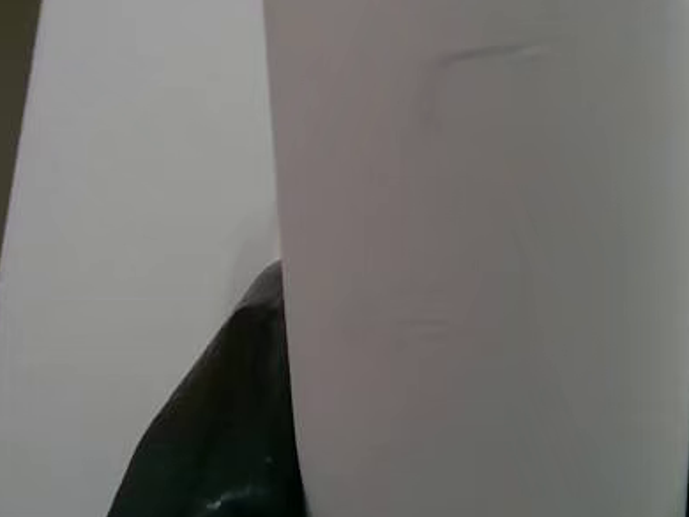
From the surface at [161, 412], how far is the surface at [340, 216]? Roughly is fine.
Answer: 25 mm.
Tell me the distance from the viewpoint to the surface at [202, 419].
1: 62 mm
2: 37 mm
3: 22 mm
4: 103 mm
Answer: 1
Give me the range from the camera to the surface at [408, 466].
1: 33 mm
2: 56 mm
3: 95 mm
Answer: 2
What depth would a depth sensor at the camera report for the surface at [306, 487]?
1: 34 mm
2: 19 mm
3: 109 mm
4: 61 mm
Answer: 4
